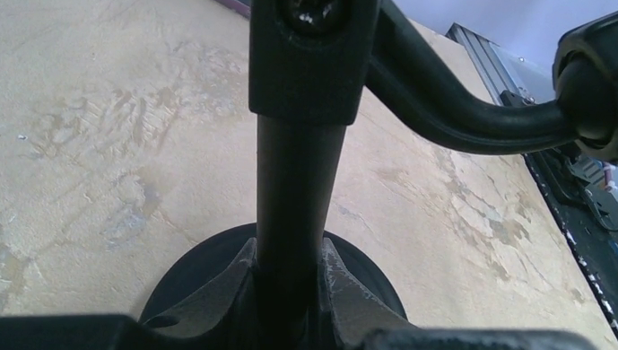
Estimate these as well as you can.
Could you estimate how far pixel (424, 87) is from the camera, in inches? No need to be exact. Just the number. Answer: 3
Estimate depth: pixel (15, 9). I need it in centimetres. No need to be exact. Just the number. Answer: 25
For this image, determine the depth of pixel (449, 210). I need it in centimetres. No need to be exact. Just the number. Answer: 31
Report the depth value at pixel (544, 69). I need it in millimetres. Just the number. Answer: 715
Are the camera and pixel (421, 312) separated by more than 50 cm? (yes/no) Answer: No
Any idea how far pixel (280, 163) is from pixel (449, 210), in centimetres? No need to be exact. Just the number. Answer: 26
